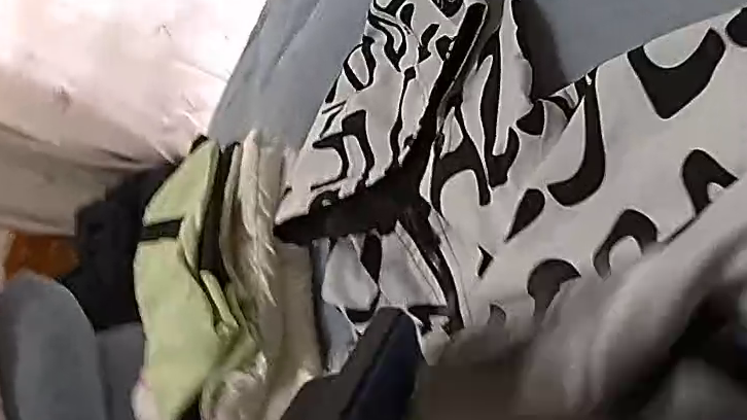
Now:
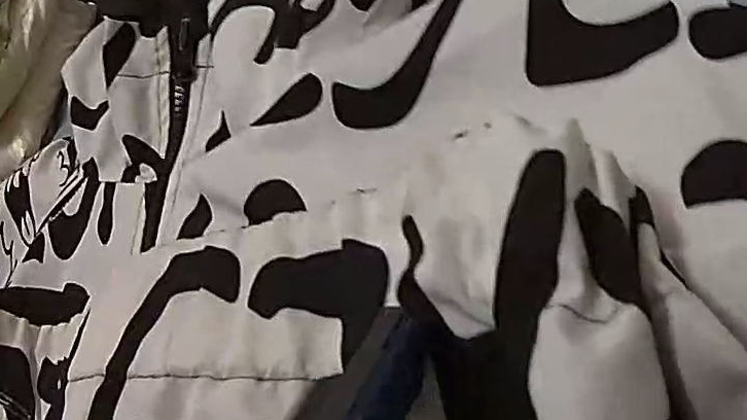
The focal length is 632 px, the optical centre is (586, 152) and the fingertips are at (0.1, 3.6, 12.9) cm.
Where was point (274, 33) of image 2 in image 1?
[483, 181]
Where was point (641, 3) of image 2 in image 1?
[696, 38]
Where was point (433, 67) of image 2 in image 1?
[604, 142]
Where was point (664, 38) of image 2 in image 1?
[719, 50]
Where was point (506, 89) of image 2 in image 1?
[652, 130]
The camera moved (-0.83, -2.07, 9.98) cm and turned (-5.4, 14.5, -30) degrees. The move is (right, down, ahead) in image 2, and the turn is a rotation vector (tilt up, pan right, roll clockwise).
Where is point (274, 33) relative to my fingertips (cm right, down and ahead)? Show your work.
Match in image 1: (483, 181)
Lens distortion: too large to triangulate
Depth by eye ≈ 23.6 cm
Right of the camera ≈ -13.0 cm
Down from the camera ≈ -5.0 cm
From the fingertips = (right, down, depth) - fingertips = (-13.0, -5.0, 23.6) - (0.1, 3.6, 12.9) = (-13.1, -8.6, 10.7) cm
Between the fingers? no
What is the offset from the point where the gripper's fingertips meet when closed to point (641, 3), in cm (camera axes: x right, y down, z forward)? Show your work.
Match in image 1: (696, 38)
Lens distortion: too large to triangulate
Depth by eye ≈ 17.4 cm
Right of the camera = (x - centre x) × depth / focal length = (641 - 586) × 17.4 / 632 = 1.5 cm
Down from the camera = (y - centre y) × depth / focal length = (3 - 152) × 17.4 / 632 = -4.1 cm
From the fingertips = (right, down, depth) - fingertips = (1.5, -4.1, 17.4) - (0.1, 3.6, 12.9) = (1.4, -7.7, 4.5) cm
Between the fingers? no
